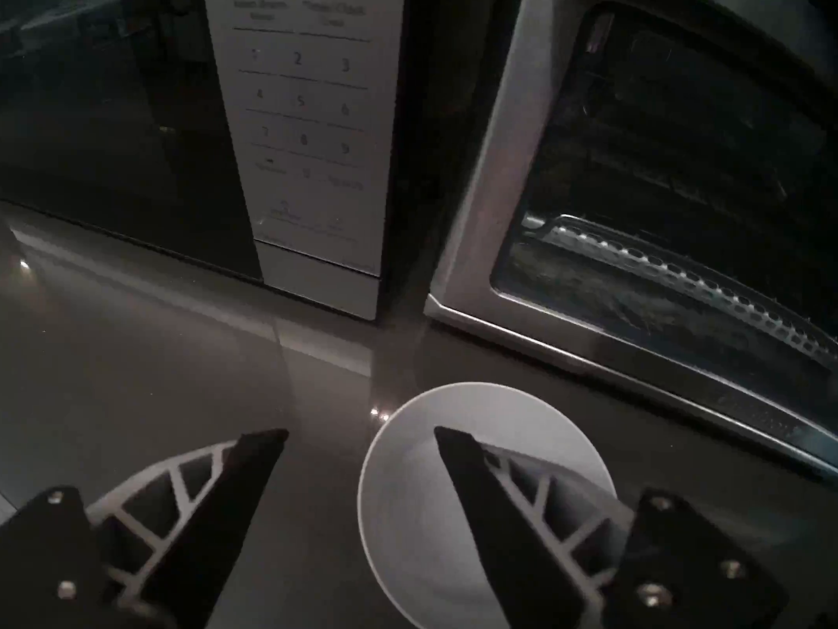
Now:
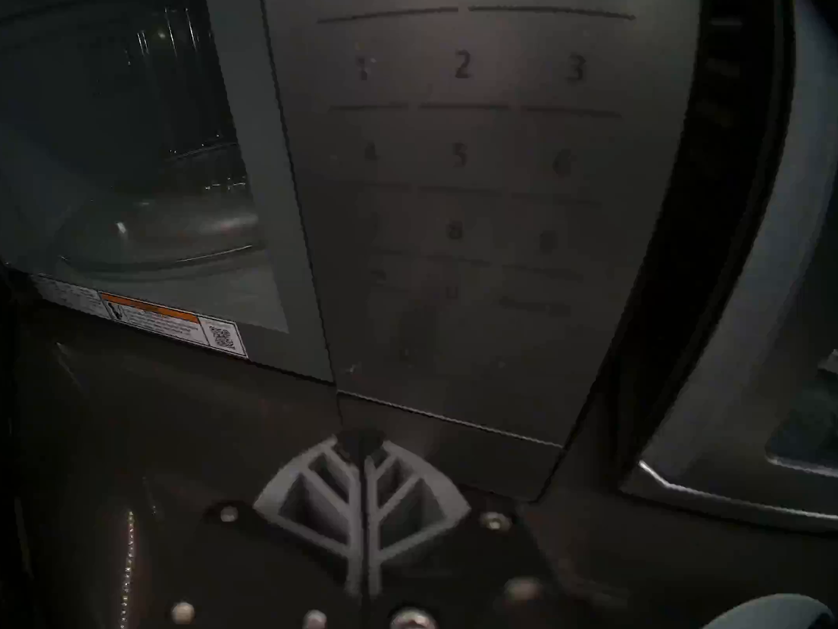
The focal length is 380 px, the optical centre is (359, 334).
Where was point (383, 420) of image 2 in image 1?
[281, 258]
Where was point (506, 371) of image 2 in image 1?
[340, 223]
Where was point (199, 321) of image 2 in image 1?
hidden
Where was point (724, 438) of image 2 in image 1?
[462, 273]
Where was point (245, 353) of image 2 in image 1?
hidden
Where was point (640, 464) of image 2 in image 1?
[428, 293]
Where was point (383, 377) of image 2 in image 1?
[278, 228]
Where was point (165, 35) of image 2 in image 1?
out of view
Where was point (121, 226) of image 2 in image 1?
hidden
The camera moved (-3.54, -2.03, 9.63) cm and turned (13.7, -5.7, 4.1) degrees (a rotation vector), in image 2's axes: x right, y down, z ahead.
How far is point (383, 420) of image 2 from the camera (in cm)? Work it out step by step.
Match in image 1: (281, 258)
Lens distortion: small
With the camera's turn undone = (281, 258) rotated by (-13.7, 5.7, -4.1) degrees = (319, 355)
Parallax in y = 355 - 420 = -65 px
Pixels from centre = 355 - 334 = 21 px
Depth = (focal length × move down - pixels from centre × move ahead) / parallax = (380 × (-2.03) - 21 × 9.63) / (-65) = (-771.4 - 202.23) / (-65) = -973.63 / (-65) = 15.0 cm
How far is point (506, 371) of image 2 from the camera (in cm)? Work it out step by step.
Match in image 1: (340, 223)
Lens distortion: small
With the camera's turn undone = (340, 223) rotated by (-13.7, 5.7, -4.1) degrees = (374, 317)
Parallax in x = 374 - 506 = -132 px
Pixels from centre = 374 - 359 = 15 px
Depth = (focal length × move right - pixels from centre × move ahead) / parallax = (380 × (-3.54) - 15 × 9.63) / (-132) = (-1345.2 - 144.45) / (-132) = -1489.65 / (-132) = 11.3 cm
